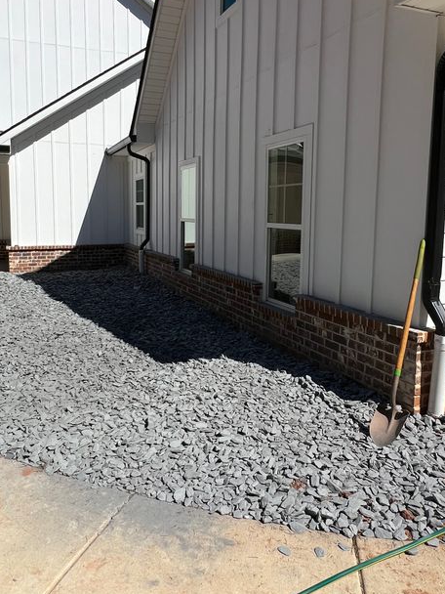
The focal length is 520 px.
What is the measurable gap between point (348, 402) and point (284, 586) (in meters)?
2.26

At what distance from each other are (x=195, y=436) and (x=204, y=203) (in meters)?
4.97

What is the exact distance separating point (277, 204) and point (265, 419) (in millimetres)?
2972

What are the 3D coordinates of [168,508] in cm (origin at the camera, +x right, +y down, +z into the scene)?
(-36, 134, 340)

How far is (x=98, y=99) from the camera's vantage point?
13.1m

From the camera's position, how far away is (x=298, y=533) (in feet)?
10.4

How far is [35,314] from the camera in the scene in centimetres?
843

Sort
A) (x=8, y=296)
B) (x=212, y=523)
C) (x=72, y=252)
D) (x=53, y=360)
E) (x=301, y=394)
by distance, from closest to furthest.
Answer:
(x=212, y=523), (x=301, y=394), (x=53, y=360), (x=8, y=296), (x=72, y=252)

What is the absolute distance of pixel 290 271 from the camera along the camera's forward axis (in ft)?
20.7

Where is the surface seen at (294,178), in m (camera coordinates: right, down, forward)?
(0.84, -1.43, 6.12)

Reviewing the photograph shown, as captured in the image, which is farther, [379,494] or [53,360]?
[53,360]

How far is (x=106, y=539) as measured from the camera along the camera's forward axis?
3037mm

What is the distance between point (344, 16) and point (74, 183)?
970 cm

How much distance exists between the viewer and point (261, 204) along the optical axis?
22.3ft

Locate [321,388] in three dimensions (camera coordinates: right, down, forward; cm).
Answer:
(93, 85, 507)

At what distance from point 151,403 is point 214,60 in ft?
18.7

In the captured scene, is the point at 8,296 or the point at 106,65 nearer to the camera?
the point at 8,296

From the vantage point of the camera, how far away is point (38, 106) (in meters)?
15.1

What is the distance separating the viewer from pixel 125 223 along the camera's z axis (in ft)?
45.8

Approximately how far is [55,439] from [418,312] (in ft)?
10.4

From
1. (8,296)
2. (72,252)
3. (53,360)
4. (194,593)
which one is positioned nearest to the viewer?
(194,593)

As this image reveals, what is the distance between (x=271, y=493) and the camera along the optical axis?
3503 millimetres

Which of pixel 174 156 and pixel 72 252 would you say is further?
pixel 72 252
